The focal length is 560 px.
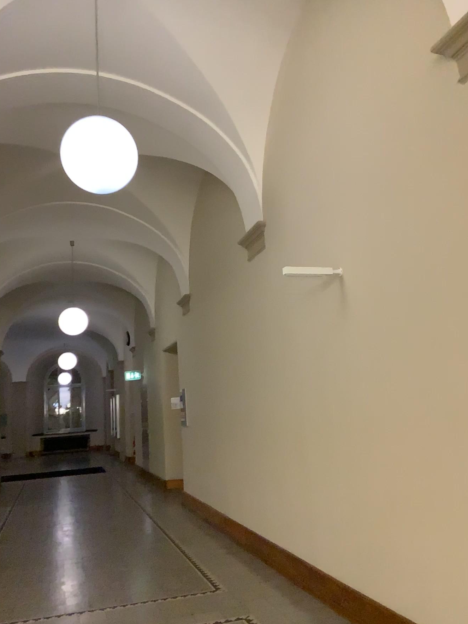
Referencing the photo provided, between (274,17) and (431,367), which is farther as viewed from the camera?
(274,17)

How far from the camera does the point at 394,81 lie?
3355 mm

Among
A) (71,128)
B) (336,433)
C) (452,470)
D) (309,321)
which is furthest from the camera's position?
(309,321)

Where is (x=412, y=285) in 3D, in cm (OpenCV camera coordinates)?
(103, -16, 325)

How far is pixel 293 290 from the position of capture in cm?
489

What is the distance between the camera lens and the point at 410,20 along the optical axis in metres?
3.19

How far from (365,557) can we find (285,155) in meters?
3.26

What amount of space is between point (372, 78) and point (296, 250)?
5.23 feet

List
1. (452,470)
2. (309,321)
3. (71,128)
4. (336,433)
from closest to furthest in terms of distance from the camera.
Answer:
(452,470) < (71,128) < (336,433) < (309,321)

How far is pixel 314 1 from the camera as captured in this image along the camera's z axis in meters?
4.41

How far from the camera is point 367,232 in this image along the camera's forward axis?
371 centimetres

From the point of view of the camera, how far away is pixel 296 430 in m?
4.79

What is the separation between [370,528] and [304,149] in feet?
9.53

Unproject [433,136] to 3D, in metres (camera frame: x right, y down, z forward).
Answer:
(1.08, -0.95, 3.02)

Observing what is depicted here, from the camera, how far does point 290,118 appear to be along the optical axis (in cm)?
486

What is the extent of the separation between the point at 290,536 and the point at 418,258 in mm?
2820

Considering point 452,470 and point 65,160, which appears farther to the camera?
point 65,160

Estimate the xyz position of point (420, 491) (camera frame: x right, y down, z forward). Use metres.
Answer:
(1.05, 1.01, 3.21)

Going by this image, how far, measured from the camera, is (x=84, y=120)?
3.48 meters

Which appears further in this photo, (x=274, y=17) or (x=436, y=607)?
(x=274, y=17)

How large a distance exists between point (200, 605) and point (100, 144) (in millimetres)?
3410

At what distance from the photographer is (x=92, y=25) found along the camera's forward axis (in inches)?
175

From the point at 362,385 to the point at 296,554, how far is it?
1.80 metres
